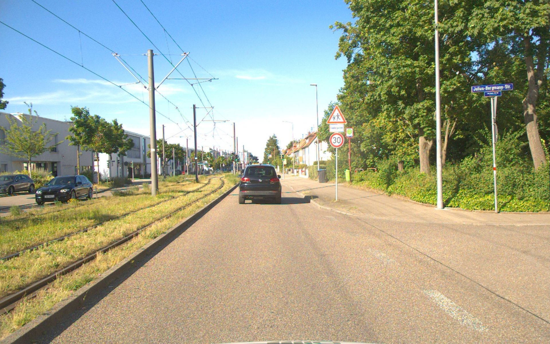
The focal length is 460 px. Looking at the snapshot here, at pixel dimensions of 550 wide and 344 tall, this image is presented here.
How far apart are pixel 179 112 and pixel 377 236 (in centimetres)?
3598

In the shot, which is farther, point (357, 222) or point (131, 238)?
point (357, 222)

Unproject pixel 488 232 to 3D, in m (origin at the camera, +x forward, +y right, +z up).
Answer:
(10.83, 4.90, -1.40)

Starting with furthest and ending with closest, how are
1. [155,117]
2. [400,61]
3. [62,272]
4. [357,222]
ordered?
[155,117]
[400,61]
[357,222]
[62,272]

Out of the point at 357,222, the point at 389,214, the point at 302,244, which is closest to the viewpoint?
the point at 302,244

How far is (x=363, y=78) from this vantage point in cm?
2405

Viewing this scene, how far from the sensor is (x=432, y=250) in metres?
8.65

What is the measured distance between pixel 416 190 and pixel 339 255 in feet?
33.8

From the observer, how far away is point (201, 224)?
1281 cm

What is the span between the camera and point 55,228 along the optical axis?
11.6 m

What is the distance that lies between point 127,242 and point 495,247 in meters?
7.30

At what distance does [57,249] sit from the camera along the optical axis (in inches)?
334

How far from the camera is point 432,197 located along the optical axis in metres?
16.6

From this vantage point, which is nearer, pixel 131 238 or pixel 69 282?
pixel 69 282

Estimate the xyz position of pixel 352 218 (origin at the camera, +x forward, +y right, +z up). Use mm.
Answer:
(14073, 2210, -1437)

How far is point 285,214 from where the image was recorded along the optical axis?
15.4m

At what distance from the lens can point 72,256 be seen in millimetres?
7714

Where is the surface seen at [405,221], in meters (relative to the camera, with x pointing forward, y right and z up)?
(13.36, 3.63, -1.43)

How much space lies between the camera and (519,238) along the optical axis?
9.80 meters

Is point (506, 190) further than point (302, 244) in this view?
Yes

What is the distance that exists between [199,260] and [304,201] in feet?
45.6

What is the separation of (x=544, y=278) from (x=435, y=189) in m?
10.8

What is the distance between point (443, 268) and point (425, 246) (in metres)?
1.92
